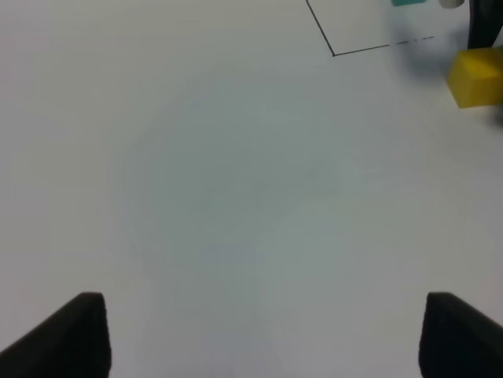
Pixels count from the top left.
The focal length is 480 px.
Prompt: which way to nudge the arm for the yellow cube at pixel [475, 76], left or right
Response: right

Prompt: Looking at this photo, what's the depth of the yellow cube at pixel [475, 76] in centimeters? Round it.
Response: 47

